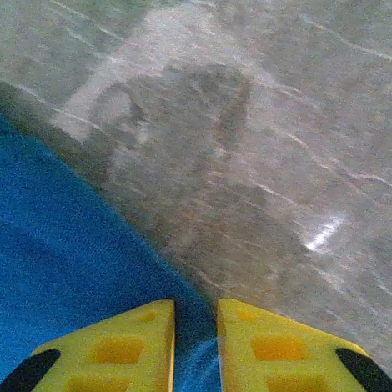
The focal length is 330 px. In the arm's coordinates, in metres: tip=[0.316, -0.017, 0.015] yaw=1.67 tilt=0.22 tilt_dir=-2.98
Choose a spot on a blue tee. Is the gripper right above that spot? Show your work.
Blue tee: pixel (10, 270)
Where the gripper would land: (197, 314)
Error right in the picture ≈ -0.052 m
Error up in the picture ≈ 0.014 m
Picture right, in the arm's axes = (cos(yaw), sin(yaw)) = (cos(1.67), sin(1.67)) = (-0.099, 0.995)
Picture up, in the arm's axes = (-sin(yaw), cos(yaw)) = (-0.995, -0.099)
Move = error right · picture right + error up · picture up = -0.052 · (-0.099, 0.995) + 0.014 · (-0.995, -0.099) = (-0.009, -0.053) m
Goal = tip + move = (0.316, -0.017) + (-0.009, -0.053) = (0.307, -0.070) m
Distance to move = √((-0.009)² + (-0.053)²) = 0.054 m
Lined up (within 0.02 m)? 0.054 ≥ 0.02, so no
